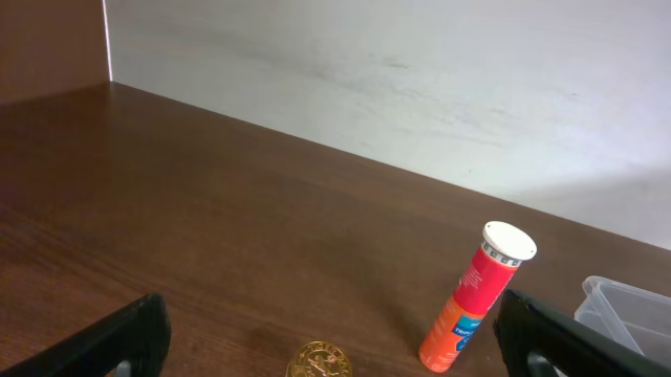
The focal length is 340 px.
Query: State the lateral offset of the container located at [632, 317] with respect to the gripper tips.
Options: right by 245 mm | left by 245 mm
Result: right by 245 mm
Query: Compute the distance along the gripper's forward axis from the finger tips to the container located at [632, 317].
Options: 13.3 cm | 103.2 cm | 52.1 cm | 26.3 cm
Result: 13.3 cm
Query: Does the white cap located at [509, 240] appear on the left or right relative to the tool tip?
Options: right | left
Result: right
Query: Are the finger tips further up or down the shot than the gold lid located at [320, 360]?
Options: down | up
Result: up
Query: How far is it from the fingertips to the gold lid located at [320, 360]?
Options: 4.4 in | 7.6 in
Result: 7.6 in
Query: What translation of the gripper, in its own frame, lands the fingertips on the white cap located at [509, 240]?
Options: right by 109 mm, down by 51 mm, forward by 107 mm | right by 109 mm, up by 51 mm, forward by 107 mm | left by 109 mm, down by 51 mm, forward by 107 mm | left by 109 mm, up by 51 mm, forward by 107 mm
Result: right by 109 mm, down by 51 mm, forward by 107 mm
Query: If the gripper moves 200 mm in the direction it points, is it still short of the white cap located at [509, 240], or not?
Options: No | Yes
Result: No
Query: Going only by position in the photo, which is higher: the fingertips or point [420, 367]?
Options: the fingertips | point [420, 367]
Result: the fingertips
